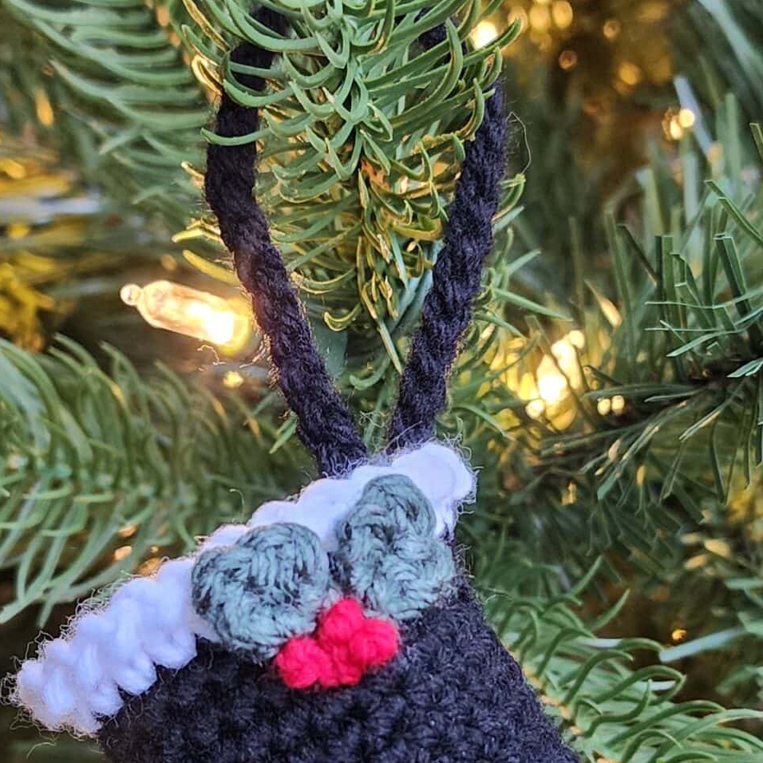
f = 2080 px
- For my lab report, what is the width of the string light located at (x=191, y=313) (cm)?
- 0.6 cm
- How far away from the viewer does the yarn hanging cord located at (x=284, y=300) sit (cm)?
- 23.4 cm
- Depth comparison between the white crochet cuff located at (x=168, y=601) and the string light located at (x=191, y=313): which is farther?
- The string light
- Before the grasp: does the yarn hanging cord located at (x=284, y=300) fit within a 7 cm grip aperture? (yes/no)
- Yes
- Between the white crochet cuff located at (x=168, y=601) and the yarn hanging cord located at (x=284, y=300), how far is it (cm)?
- 3.6 cm
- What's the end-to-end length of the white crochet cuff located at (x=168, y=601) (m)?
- 0.057 m
